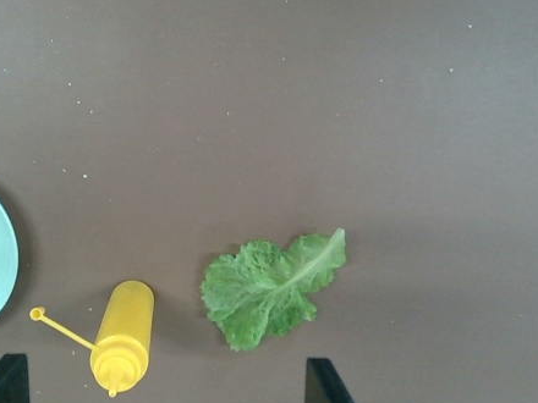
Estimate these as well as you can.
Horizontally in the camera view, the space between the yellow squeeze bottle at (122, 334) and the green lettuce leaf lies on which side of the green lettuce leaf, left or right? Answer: left
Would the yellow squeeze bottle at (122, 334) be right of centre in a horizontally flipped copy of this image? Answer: yes
